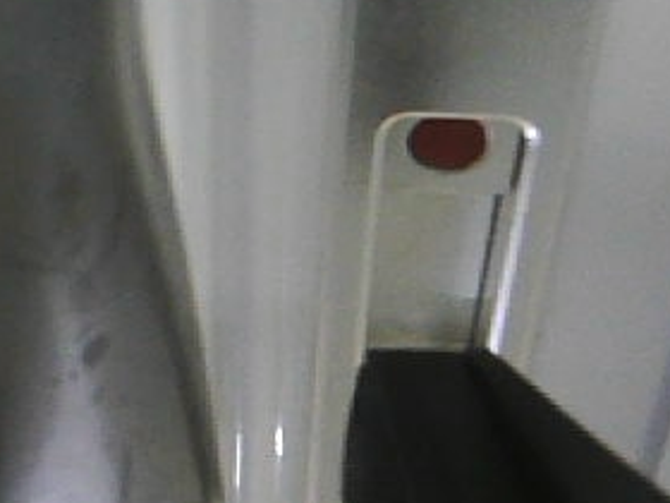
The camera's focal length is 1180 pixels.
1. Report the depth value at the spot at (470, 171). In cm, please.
18.1 cm
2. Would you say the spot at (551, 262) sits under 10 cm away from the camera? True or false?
False
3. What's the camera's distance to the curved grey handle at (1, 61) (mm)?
57 mm
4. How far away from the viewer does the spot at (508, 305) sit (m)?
0.197 m
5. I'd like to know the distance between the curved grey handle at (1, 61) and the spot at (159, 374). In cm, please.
2.6 cm
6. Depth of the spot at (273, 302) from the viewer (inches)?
7.7 in
